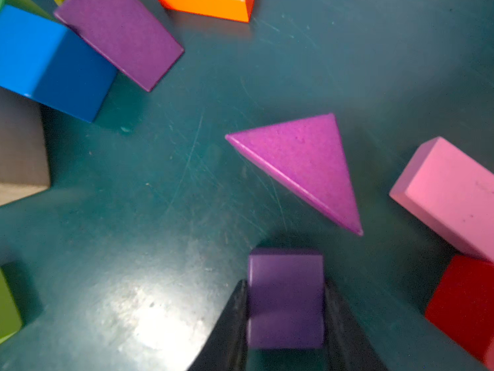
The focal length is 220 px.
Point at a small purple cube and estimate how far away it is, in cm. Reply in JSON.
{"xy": [285, 279], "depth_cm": 8.5}
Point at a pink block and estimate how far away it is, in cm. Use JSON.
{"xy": [469, 206], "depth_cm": 8.8}
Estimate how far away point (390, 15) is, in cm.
12.0
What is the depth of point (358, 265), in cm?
10.0
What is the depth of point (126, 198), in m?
0.107
